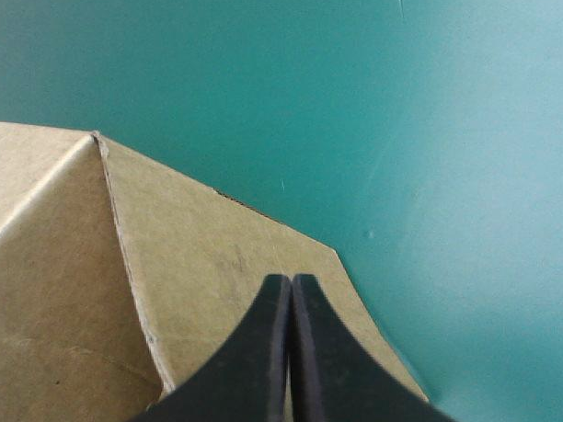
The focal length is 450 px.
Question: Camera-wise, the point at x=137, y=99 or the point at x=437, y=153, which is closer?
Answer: The point at x=437, y=153.

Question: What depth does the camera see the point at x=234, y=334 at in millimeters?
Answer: 89 mm.

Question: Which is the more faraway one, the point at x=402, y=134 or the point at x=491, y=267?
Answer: The point at x=402, y=134.

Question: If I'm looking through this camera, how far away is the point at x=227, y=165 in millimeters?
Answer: 363 mm.

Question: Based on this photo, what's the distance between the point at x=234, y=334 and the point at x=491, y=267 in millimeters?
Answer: 205 mm.

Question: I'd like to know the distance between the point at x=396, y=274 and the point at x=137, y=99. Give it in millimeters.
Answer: 299 mm.

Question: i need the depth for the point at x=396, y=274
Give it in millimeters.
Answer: 277 mm.

